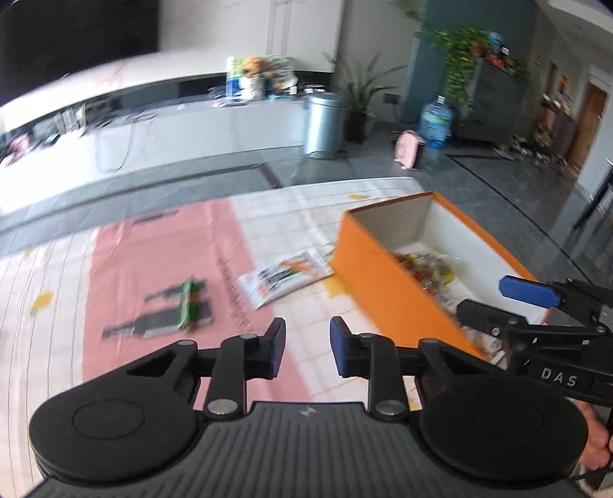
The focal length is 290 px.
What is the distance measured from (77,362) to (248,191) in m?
1.18

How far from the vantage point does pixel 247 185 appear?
4.555 ft

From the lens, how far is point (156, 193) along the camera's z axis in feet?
4.17

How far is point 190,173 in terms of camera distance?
1431 millimetres

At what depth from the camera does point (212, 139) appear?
1.52 m

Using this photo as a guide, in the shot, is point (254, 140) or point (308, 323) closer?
point (308, 323)

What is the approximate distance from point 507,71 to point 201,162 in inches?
118.79

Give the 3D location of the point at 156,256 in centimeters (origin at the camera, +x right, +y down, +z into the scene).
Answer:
(-25.2, -0.1, 42.8)

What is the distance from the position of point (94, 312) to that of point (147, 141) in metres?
1.36

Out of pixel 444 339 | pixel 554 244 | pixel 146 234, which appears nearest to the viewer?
pixel 444 339

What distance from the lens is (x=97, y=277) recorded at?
1.235ft

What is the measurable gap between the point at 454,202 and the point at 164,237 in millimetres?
1591

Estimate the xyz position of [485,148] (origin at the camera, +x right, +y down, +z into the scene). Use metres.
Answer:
(2.044, -1.251, 2.664)

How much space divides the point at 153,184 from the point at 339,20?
162.3 centimetres

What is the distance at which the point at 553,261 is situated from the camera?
1268 mm

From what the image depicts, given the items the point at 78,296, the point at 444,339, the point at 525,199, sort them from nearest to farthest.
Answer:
the point at 444,339
the point at 78,296
the point at 525,199

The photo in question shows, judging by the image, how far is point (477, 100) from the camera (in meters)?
2.05

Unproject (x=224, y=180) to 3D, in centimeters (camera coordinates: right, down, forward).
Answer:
(-43.8, -39.7, 140.6)

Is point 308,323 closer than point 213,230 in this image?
Yes

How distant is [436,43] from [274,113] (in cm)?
156.8

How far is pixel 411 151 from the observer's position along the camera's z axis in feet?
5.48

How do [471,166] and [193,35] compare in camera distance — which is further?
[471,166]

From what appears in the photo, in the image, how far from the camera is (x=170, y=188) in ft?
4.31
